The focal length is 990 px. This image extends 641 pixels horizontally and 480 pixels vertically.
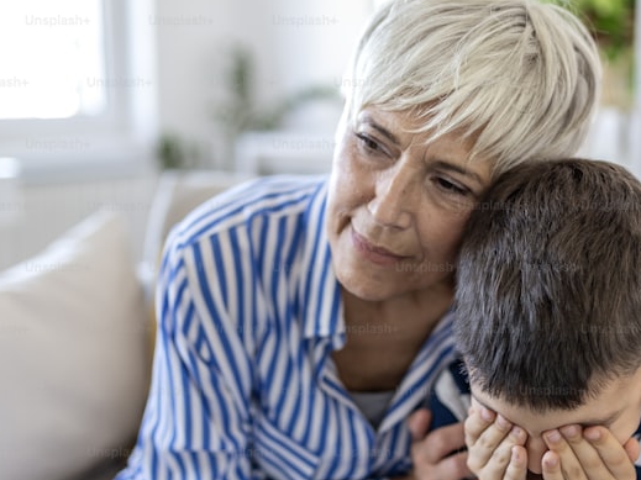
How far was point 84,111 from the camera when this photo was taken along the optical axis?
413cm

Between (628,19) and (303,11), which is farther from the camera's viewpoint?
(303,11)

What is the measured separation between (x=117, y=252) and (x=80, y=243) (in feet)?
0.20

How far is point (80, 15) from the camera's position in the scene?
13.2 feet

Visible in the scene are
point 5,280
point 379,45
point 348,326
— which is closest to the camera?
point 379,45

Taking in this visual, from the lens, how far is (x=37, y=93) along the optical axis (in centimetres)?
386

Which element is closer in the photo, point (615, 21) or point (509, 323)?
point (509, 323)

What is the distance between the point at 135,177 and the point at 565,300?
3397mm

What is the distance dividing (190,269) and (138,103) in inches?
125

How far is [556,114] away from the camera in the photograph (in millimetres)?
1057

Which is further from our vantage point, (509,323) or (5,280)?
(5,280)

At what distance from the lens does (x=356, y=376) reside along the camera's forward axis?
1279mm

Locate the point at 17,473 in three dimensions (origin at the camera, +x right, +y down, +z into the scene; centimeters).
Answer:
(-43, 33, 141)

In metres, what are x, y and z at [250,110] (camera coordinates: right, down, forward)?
(-0.31, -0.57, 4.45)

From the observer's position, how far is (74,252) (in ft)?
5.32

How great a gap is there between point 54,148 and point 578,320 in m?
3.27

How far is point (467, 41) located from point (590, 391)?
15.2 inches

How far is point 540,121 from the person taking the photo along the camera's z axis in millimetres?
1042

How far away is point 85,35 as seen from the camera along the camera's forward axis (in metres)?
4.07

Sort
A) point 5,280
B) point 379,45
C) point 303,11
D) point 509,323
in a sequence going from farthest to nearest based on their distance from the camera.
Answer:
point 303,11 > point 5,280 > point 379,45 > point 509,323

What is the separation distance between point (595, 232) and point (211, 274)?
0.50 metres

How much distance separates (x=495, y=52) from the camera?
3.38 ft

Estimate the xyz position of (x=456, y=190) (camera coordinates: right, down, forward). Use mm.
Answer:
(144, -52, 1047)
